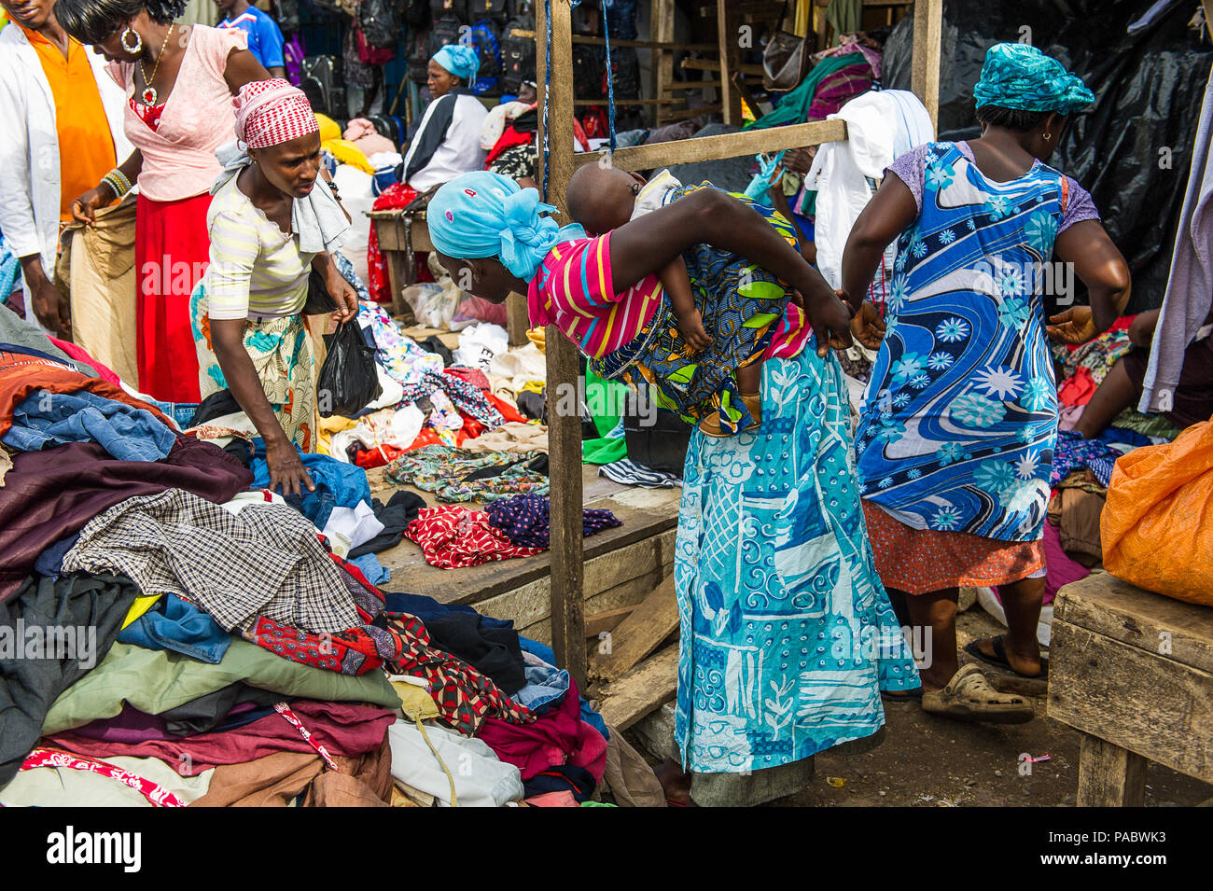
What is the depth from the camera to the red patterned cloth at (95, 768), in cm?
193.7
